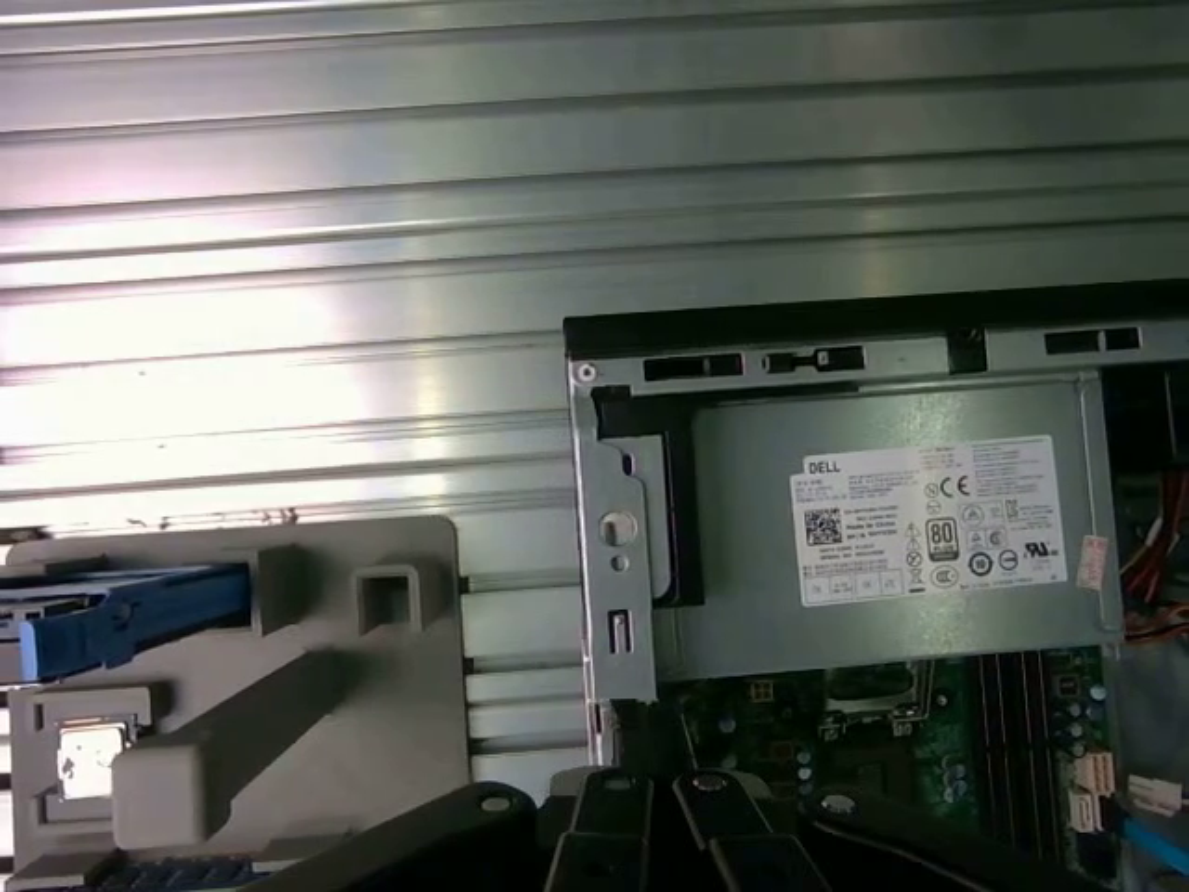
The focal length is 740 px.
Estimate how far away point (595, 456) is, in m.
0.19
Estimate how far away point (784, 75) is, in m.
0.38
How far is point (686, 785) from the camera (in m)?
0.11
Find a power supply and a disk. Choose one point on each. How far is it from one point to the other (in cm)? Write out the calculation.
Power supply: pixel (892, 530), depth ≈ 20.8 cm
Disk: pixel (127, 619), depth ≈ 23.5 cm
Offset across the image ≈ 23.8 cm
Depth offset = 23.5 - 20.8 = 2.7 cm
Straight-line distance = √(offset across the image² + depth offset²) = √(23.8² + 2.7²) = 24.0 cm
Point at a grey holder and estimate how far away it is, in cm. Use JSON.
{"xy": [353, 688], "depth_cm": 35.5}
